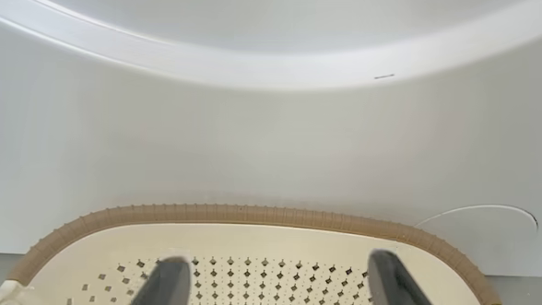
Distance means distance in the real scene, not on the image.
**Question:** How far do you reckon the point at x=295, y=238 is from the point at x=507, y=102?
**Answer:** 15 centimetres

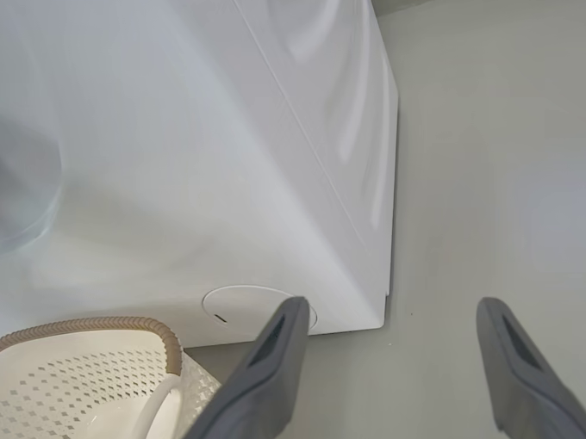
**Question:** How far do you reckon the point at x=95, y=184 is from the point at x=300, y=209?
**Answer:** 13 centimetres

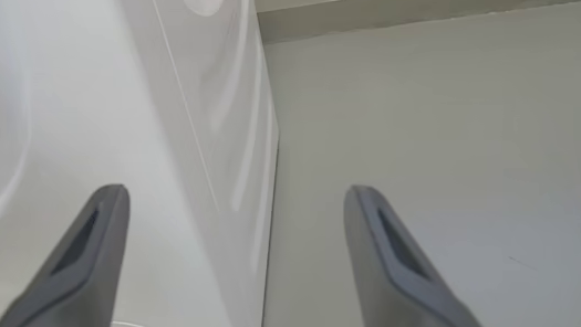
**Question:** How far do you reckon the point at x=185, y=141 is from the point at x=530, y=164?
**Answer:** 50 centimetres

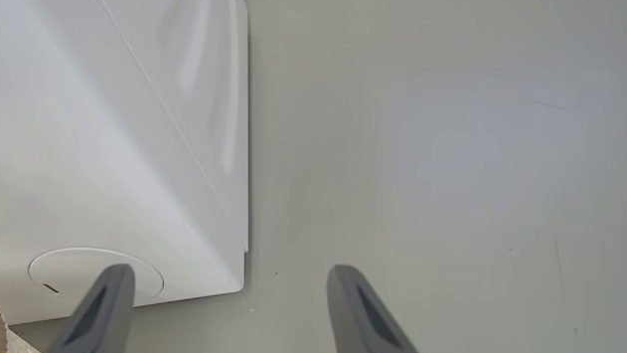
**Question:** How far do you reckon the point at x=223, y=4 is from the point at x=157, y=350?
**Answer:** 35 centimetres

